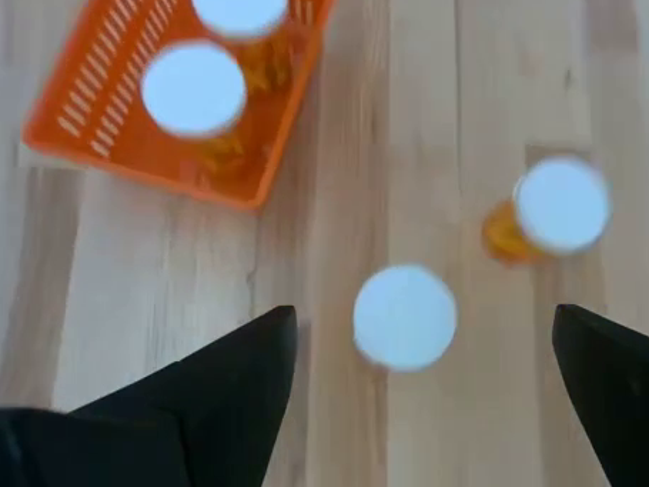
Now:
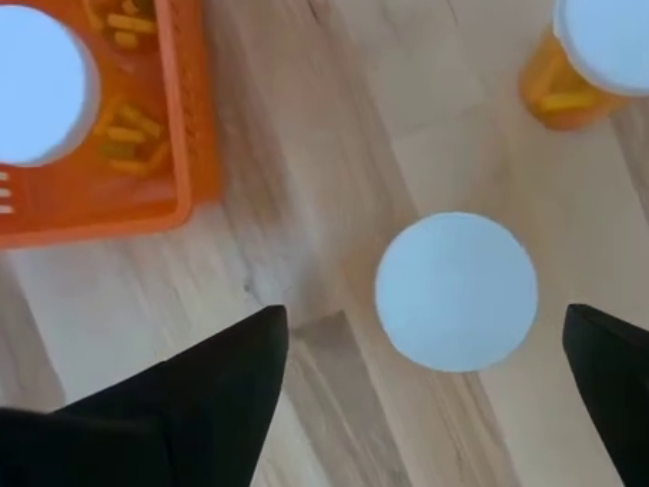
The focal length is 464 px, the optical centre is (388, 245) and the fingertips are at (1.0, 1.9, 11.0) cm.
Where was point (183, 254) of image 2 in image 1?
[213, 237]
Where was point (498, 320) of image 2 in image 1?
[428, 338]
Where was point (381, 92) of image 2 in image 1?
[395, 189]
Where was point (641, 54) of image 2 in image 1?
[554, 228]
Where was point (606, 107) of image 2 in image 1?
[530, 257]
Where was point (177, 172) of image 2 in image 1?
[264, 178]
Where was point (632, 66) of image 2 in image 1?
[547, 232]
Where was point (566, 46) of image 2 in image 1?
[516, 209]
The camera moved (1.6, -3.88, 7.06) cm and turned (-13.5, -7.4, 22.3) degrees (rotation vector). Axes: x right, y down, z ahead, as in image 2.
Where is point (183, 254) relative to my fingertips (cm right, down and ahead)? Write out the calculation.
In image 1: (213, 237)
Lens distortion: small
With the camera's turn undone = (213, 237) rotated by (13.5, 7.4, -22.3) degrees = (264, 186)
Parallax in x = 264 - 183 = 81 px
Pixels from centre = 264 - 388 = -124 px
Depth = (focal length * move right - pixels from centre * move ahead) / parallax = (464 * 1.6 - (-124) * 7.06) / 81 = (742.4 - (-875.44)) / 81 = 1617.84 / 81 = 20.0 cm
Right of the camera = (x - centre x) * depth / focal length = (183 - 388) * 20.0 / 464 = -8.8 cm
Down from the camera = (y - centre y) * depth / focal length = (254 - 245) * 20.0 / 464 = 0.4 cm
Offset = (right, down, depth) - fingertips = (-8.8, 0.4, 20.0) - (1.0, 1.9, 11.0) = (-9.8, -1.5, 9.0) cm
Would closing now pinch that exact spot? no
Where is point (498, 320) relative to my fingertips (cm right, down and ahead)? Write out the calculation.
In image 1: (428, 338)
Lens distortion: small
With the camera's turn undone = (428, 338) rotated by (13.5, 7.4, -22.3) degrees = (499, 197)
Parallax in y = 197 - 320 = -123 px
Pixels from centre = 197 - 245 = -48 px
Depth = (focal length * move down - pixels from centre * move ahead) / parallax = (464 * (-3.88) - (-48) * 7.06) / (-123) = (-1800.32 - (-338.88)) / (-123) = -1461.44 / (-123) = 11.9 cm
Right of the camera = (x - centre x) * depth / focal length = (498 - 388) * 11.9 / 464 = 2.8 cm
Down from the camera = (y - centre y) * depth / focal length = (320 - 245) * 11.9 / 464 = 1.9 cm
Offset = (right, down, depth) - fingertips = (2.8, 1.9, 11.9) - (1.0, 1.9, 11.0) = (1.8, 0.0, 0.9) cm
Would closing now pinch that exact spot? maybe
